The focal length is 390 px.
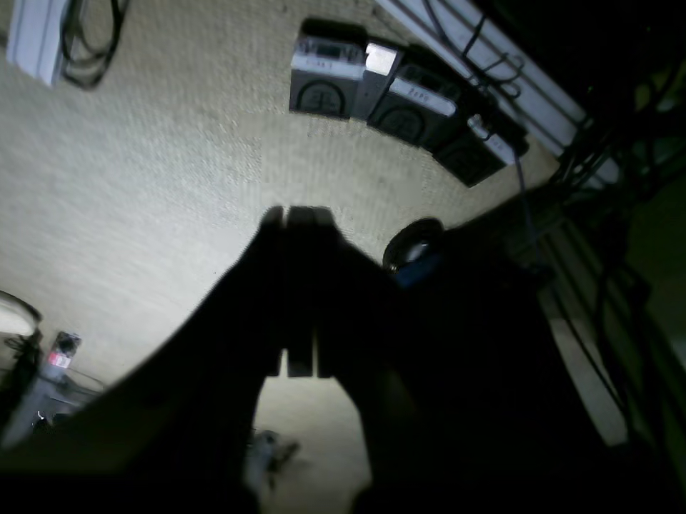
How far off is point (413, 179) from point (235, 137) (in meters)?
0.32

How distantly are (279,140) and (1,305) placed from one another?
905 mm

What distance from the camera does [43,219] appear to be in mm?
777

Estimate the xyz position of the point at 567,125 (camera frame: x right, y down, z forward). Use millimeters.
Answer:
(316, -187, 584)

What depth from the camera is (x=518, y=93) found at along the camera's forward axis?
1.827 feet

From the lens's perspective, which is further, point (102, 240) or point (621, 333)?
point (102, 240)

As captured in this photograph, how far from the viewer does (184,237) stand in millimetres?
806

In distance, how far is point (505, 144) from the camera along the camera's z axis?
62.2 centimetres

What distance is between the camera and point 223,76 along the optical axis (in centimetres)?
58.6

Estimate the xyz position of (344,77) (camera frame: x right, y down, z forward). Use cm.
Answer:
(0.1, -25.8, 56.4)

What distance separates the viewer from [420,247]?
0.79 meters

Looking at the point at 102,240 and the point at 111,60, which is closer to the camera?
the point at 111,60

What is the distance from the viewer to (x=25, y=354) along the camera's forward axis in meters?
1.12

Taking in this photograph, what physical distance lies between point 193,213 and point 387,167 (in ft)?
1.28

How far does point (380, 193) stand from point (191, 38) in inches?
15.51

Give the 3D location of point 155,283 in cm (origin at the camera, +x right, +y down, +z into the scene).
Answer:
(-45.3, 6.3, 90.7)

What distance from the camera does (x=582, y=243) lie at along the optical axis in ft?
2.10

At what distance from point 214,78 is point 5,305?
0.88 metres

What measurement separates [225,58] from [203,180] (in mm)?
227

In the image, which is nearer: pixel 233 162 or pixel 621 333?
pixel 621 333

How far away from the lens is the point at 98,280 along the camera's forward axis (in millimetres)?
900
